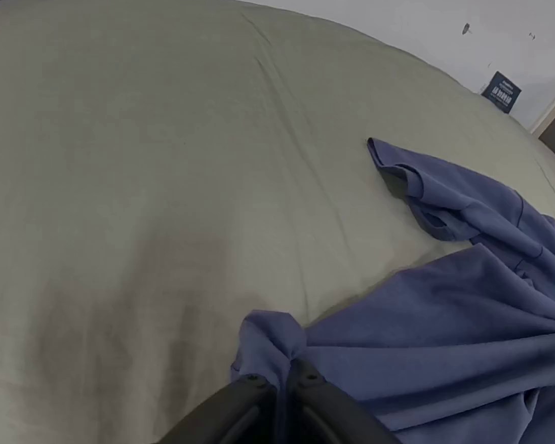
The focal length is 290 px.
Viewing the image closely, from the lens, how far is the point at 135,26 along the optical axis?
1.182ft

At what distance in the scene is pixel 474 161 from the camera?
38.3cm

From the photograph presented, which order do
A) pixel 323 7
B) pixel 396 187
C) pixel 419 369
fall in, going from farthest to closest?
pixel 323 7 > pixel 396 187 > pixel 419 369

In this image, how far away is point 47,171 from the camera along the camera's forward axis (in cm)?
17.4

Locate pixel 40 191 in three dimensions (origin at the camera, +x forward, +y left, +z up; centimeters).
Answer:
(16.3, 17.3, 2.5)

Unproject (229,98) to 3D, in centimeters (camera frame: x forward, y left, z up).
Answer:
(28.0, 5.0, 12.9)

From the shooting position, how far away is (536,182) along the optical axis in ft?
1.542

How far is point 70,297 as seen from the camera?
0.133m

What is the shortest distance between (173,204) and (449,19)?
1024 mm

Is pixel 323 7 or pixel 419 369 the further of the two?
pixel 323 7

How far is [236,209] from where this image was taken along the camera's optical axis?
7.87 inches

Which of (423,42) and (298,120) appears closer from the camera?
(298,120)

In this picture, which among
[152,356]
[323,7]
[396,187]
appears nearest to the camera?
[152,356]

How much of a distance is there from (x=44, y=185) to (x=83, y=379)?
141 millimetres

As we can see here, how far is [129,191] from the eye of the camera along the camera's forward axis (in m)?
0.184

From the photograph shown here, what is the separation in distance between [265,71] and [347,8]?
0.613 meters

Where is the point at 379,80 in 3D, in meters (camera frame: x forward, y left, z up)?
(0.450, -0.177, 0.254)

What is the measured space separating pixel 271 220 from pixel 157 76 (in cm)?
22.0

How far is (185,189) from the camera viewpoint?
19.8cm

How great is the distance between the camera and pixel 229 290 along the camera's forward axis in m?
0.164

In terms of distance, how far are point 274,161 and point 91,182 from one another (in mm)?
146

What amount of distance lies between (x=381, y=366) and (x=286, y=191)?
143 millimetres

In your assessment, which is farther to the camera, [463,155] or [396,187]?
[463,155]
